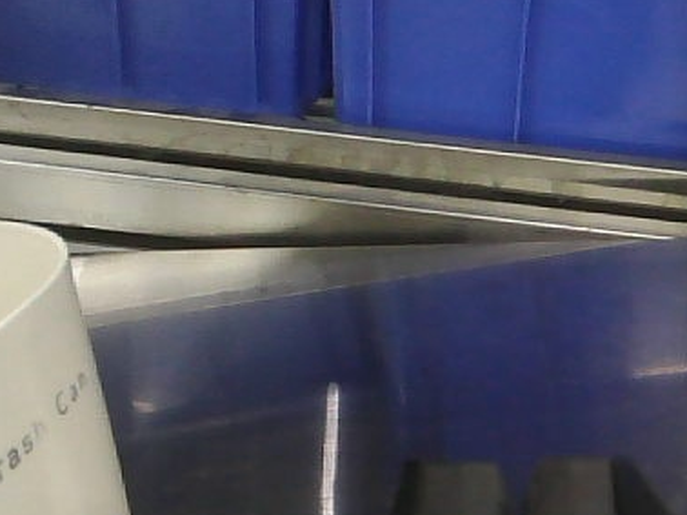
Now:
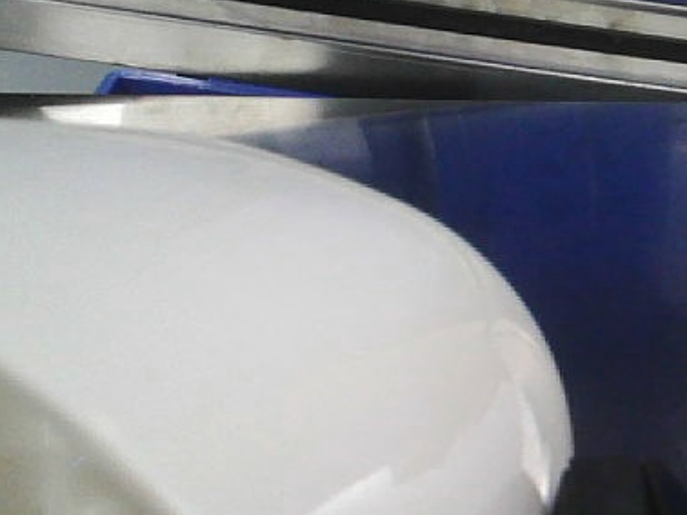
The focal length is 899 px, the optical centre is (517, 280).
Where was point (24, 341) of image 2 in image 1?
out of view
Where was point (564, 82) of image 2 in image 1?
[513, 232]
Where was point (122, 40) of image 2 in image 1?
[84, 199]
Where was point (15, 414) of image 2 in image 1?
out of view
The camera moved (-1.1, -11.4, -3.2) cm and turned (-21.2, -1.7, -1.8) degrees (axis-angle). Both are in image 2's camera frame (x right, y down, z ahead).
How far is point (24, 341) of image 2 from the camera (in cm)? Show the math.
In image 1: out of view, so can't triangulate
Depth ≈ 6.8 cm
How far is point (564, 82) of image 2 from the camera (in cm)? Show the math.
In image 1: (513, 232)
Lens distortion: small
Without the rotation = (513, 232) rotated by (21.2, 1.7, 1.8) degrees = (548, -125)
Disparity in y = -125 - 82 = -207 px
Pixels from centre = -125 - 280 = -405 px
Depth = (focal length · move down - pixels from centre · move ahead) / disparity = (899 · (-11.4) - (-405) · (-3.2)) / (-207) = (-10248.6 - 1296) / (-207) = -11544.6 / (-207) = 55.8 cm
